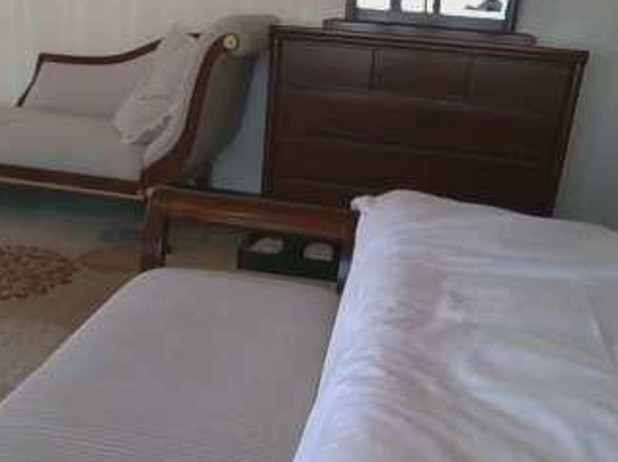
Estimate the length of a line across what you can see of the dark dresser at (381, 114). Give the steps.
Actual span ≈ 113.9 cm
Edge pixels: (268, 107), (570, 127)
Apparent span = √((570 - 268)² + (127 - 107)²) = 303 px
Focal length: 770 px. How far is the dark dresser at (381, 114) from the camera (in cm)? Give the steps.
Depth = focal length × actual span / apparent span = 770 × 113.9 / 303 = 289.4 cm
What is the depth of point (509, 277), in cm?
118.5
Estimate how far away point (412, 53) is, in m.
2.85
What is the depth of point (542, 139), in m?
2.87
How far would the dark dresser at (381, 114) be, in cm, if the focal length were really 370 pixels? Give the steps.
Depth = focal length × actual span / apparent span = 370 × 113.9 / 303 = 139.1 cm
